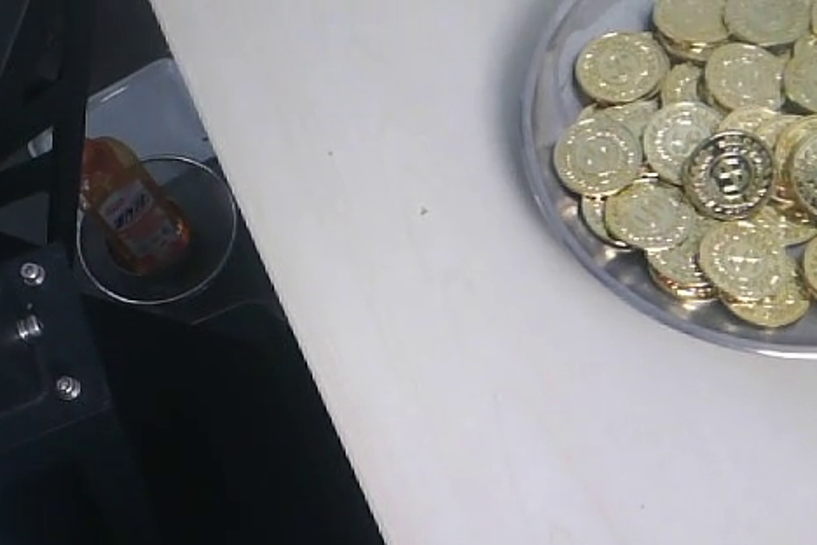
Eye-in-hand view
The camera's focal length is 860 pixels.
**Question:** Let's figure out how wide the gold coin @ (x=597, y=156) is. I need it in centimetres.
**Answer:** Around 3.4 cm across.

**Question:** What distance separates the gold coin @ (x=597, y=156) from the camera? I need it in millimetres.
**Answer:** The depth is 351 mm.

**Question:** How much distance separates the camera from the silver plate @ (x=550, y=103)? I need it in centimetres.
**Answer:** The silver plate @ (x=550, y=103) sits about 36.3 cm away.

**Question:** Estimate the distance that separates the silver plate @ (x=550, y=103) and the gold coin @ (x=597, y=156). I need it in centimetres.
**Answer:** About 3.2 cm apart.

